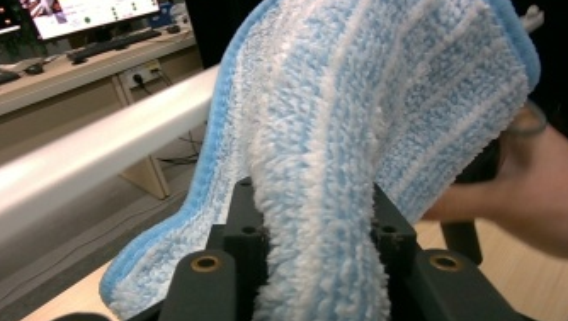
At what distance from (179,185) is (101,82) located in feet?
2.277

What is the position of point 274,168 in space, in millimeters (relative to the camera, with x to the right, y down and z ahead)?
(-2, 2, 87)

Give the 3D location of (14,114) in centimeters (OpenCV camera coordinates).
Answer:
(-99.9, -17.0, 133.9)

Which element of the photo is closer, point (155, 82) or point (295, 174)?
point (295, 174)

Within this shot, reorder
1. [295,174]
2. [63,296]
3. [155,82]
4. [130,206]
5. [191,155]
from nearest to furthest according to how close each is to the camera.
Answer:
[295,174] < [63,296] < [155,82] < [130,206] < [191,155]

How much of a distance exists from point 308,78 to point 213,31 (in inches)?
59.46

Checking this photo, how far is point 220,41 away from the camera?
151.8 cm

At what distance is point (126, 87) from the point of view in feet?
5.311

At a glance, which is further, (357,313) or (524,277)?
(524,277)

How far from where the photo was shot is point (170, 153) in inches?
93.00

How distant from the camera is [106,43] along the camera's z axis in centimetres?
180.4

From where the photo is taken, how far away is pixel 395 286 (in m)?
0.080

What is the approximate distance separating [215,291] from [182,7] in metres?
2.146

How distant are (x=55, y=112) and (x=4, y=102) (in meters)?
0.182

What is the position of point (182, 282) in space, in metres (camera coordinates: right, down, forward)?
(-0.018, 0.022, 0.064)

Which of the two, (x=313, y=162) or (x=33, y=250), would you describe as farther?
(x=33, y=250)

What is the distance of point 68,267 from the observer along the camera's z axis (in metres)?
1.563

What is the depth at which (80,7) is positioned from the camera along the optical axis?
1727 millimetres

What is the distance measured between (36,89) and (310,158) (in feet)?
5.207

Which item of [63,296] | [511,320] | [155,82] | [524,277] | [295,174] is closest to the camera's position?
[511,320]

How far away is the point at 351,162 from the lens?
8.8 centimetres

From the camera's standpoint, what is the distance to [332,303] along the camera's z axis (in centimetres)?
7.1

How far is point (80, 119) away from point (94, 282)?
1.211m
